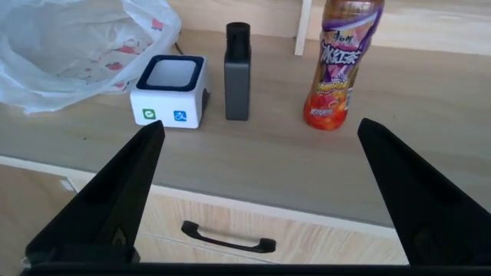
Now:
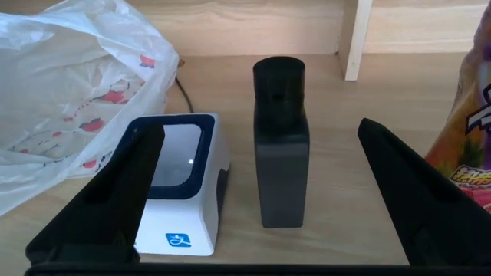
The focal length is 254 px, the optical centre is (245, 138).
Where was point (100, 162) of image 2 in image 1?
[126, 85]
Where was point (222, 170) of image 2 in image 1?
[205, 89]
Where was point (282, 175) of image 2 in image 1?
[237, 81]
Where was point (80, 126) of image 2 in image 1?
[106, 66]
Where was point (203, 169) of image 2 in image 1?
[196, 80]
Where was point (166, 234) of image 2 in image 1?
[174, 111]
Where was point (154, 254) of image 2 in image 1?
[166, 127]
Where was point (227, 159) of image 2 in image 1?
[209, 88]
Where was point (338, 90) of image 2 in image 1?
[288, 60]
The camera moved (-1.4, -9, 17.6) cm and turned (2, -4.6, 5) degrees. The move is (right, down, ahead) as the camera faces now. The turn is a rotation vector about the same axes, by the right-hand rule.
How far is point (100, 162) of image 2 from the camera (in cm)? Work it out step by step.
Same point in image 1: (126, 85)
Lens distortion: small
Corrected for the turn = (126, 85) rotated by (-2, 4.6, -5) degrees = (147, 105)
Disparity in y = 105 − 162 = -57 px
Pixels from centre = 105 − 138 = -33 px
Depth = (focal length × move down − pixels from centre × move ahead) ÷ disparity = (254 × (-9) − (-33) × 17.6) ÷ (-57) = (-2286 − (-580.8)) ÷ (-57) = -1705.2 ÷ (-57) = 29.9 cm
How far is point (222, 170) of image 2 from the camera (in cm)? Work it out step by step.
Same point in image 1: (205, 89)
Lens distortion: small
Corrected for the turn = (205, 89) rotated by (-2, 4.6, -5) degrees = (222, 101)
Disparity in y = 101 − 170 = -69 px
Pixels from centre = 101 − 138 = -37 px
Depth = (focal length × move down − pixels from centre × move ahead) ÷ disparity = (254 × (-9) − (-37) × 17.6) ÷ (-69) = (-2286 − (-651.2)) ÷ (-69) = -1634.8 ÷ (-69) = 23.7 cm
